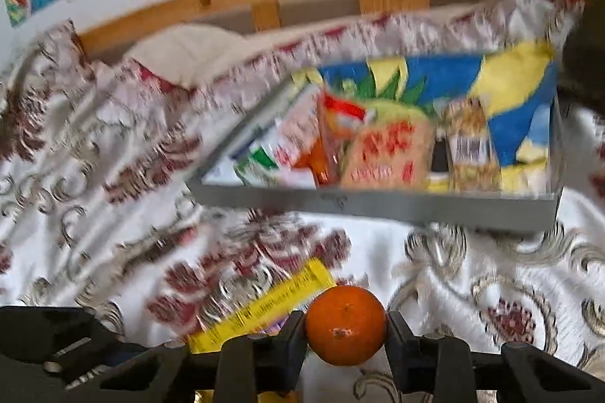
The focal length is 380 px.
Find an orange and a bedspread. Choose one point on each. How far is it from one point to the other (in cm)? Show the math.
Orange: pixel (345, 320), depth ≈ 12.7 cm
Bedspread: pixel (67, 170), depth ≈ 41.1 cm
Offset across the image ≈ 39.9 cm
Depth offset = 41.1 − 12.7 = 28.4 cm
Straight-line distance = √(offset across the image² + depth offset²) = √(39.9² + 28.4²) = 49.0 cm
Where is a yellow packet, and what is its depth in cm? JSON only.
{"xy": [311, 279], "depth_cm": 25.8}
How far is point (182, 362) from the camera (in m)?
0.079
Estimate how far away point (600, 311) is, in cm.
20.7
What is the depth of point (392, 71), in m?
0.450
